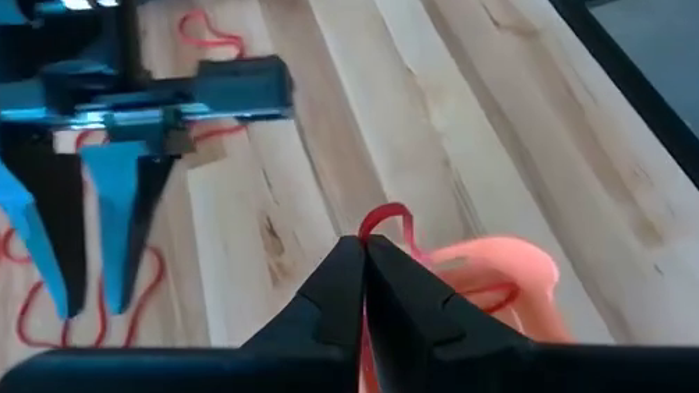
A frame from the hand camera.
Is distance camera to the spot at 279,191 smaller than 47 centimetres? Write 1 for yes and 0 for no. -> 1
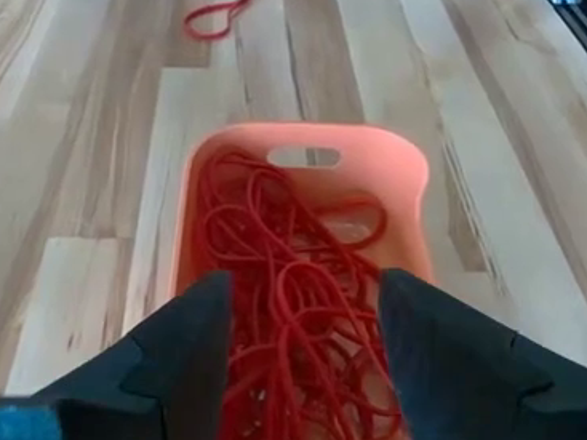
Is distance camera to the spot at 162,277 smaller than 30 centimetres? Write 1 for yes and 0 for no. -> 1
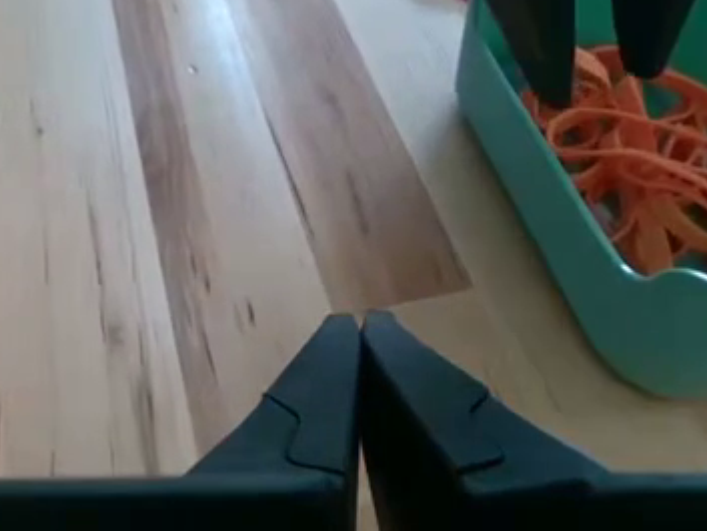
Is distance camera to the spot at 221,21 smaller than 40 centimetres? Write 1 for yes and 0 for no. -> 1
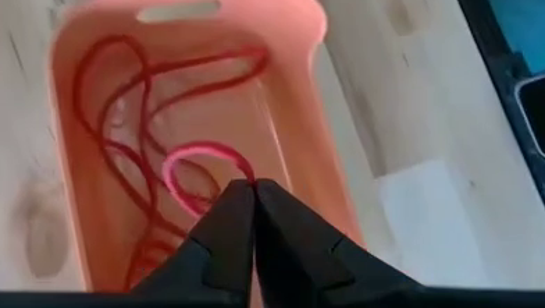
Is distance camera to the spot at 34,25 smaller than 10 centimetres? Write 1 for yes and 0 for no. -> 0
